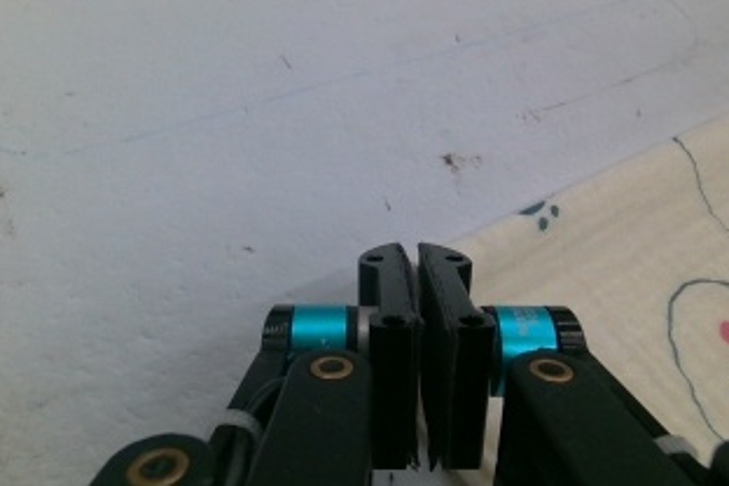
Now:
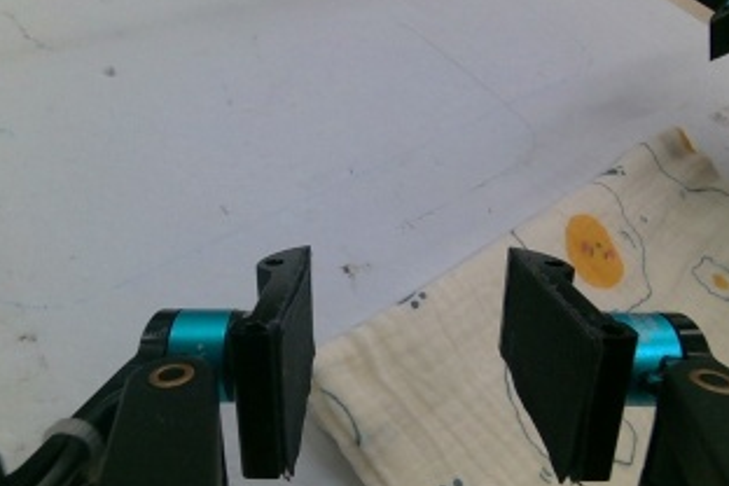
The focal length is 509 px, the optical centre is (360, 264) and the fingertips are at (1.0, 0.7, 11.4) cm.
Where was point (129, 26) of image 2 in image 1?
out of view
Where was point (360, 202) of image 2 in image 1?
[470, 78]
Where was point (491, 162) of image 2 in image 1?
[642, 54]
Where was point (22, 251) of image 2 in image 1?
[0, 76]
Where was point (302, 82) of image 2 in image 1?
out of view
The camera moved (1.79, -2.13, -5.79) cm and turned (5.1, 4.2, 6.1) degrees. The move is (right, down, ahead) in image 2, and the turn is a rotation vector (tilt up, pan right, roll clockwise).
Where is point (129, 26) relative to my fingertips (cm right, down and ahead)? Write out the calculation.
In image 1: out of view, so can't triangulate
Estimated depth ≈ 27.0 cm
Right of the camera ≈ -12.4 cm
Down from the camera ≈ -12.7 cm
From the fingertips = (right, down, depth) − fingertips = (-12.4, -12.7, 27.0) − (1.0, 0.7, 11.4) = (-13.4, -13.4, 15.6) cm
Between the fingers? no
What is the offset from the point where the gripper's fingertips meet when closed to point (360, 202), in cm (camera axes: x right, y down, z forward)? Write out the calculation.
In image 1: (470, 78)
Lens distortion: small
With the camera's turn undone = (470, 78) rotated by (-5.1, -4.2, -6.1) degrees = (412, 121)
Shift in y = 121 − 202 = -81 px
Pixels from centre = 121 − 264 = -143 px
Depth = (focal length × move down − pixels from centre × move ahead) ÷ shift = (509 × (-2.13) − (-143) × (-5.79)) ÷ (-81) = (-1084.17 − 827.97) ÷ (-81) = -1912.14 ÷ (-81) = 23.6 cm
Right of the camera = (x − centre x) × depth ÷ focal length = (360 − 360) × 23.6 ÷ 509 = 0.0 cm
Down from the camera = (y − centre y) × depth ÷ focal length = (202 − 264) × 23.6 ÷ 509 = -2.9 cm
From the fingertips = (right, down, depth) − fingertips = (0.0, -2.9, 23.6) − (1.0, 0.7, 11.4) = (-1.0, -3.6, 12.2) cm
Between the fingers? no
